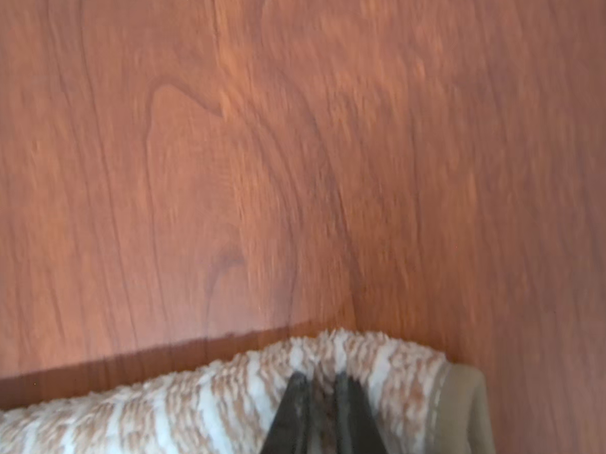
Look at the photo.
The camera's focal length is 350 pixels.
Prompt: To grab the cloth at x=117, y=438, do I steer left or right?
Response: That's left.

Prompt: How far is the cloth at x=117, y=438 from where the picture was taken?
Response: The depth is 101mm.

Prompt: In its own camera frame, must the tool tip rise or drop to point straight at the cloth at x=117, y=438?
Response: Shift down.

